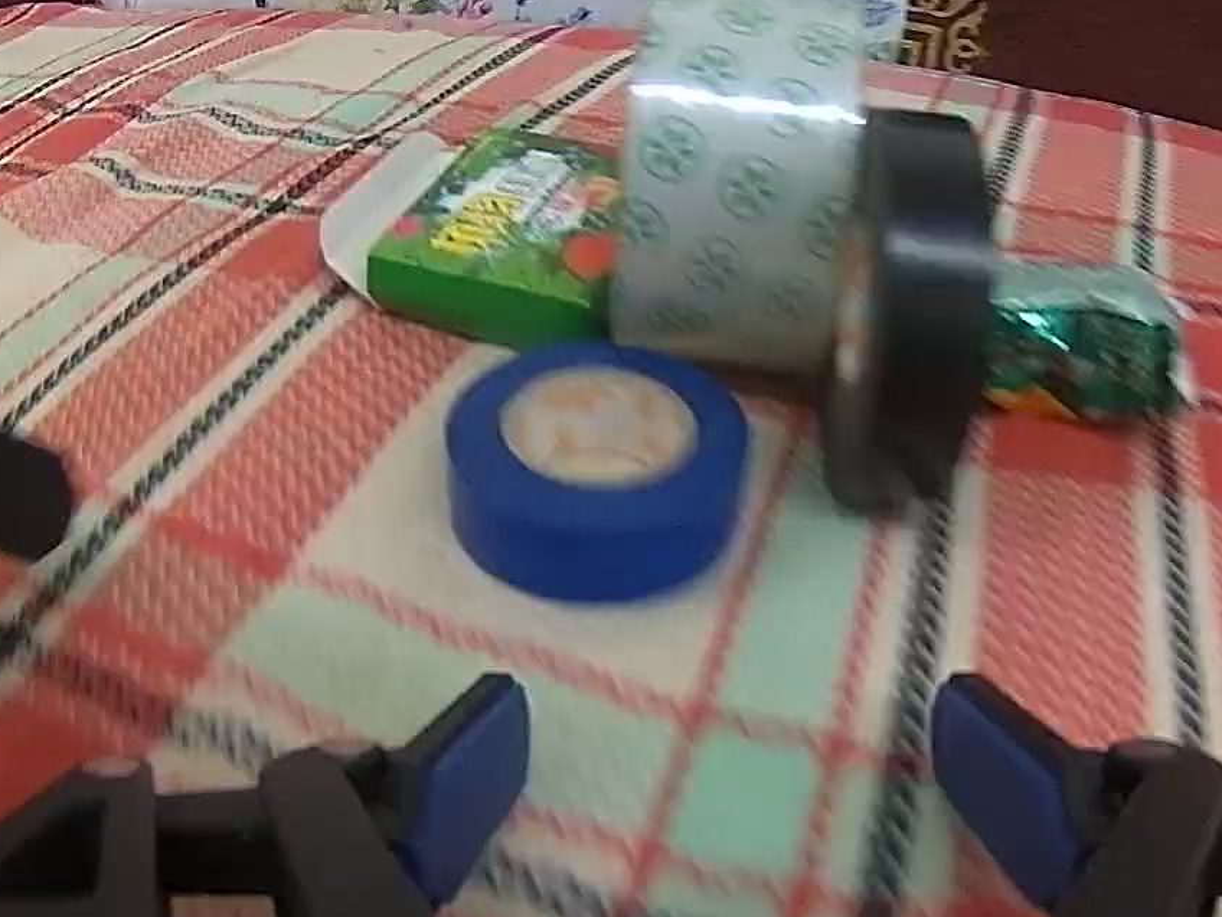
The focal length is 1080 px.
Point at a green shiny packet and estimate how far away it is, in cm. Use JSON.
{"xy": [1085, 351], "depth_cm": 22.0}
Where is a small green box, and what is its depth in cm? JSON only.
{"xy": [487, 242], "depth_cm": 23.4}
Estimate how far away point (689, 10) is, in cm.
20.1
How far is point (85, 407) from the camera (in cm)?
20.5
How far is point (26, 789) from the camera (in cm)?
13.1
